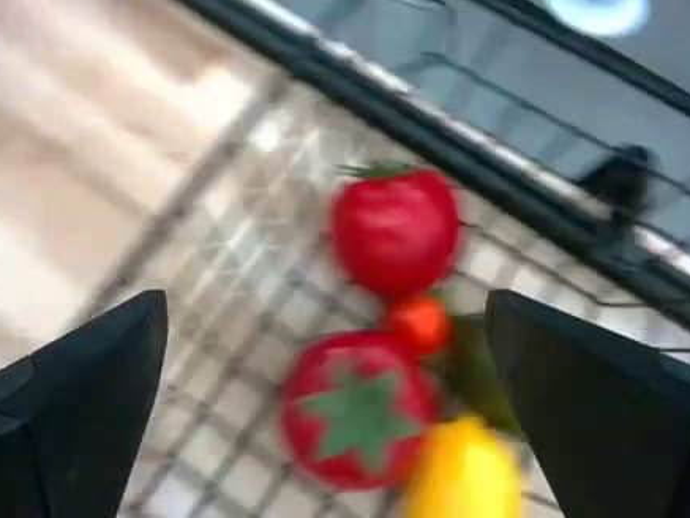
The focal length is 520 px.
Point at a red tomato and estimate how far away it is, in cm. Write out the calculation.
Position in the image: (359, 401)
Opposite edges: (321, 479), (392, 336)
Apparent size = √((392 - 321)² + (479 - 336)²) = 160 px
Physical size ≈ 6.6 cm
Depth = focal length × physical size / apparent size = 520 × 6.6 / 160 = 21.4 cm
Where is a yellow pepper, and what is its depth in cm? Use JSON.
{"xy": [468, 476], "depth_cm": 21.2}
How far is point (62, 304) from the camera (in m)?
0.281
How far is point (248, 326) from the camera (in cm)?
28.0
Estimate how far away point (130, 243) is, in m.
0.295
